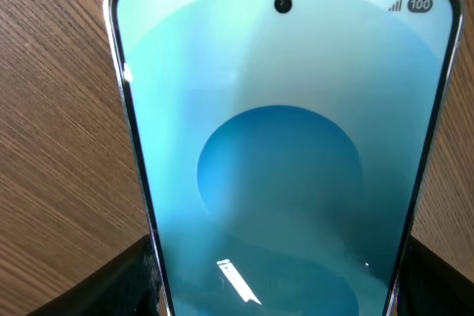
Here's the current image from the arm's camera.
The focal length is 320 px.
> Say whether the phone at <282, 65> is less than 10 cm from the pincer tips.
yes
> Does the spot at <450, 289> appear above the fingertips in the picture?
no
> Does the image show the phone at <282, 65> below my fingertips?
no
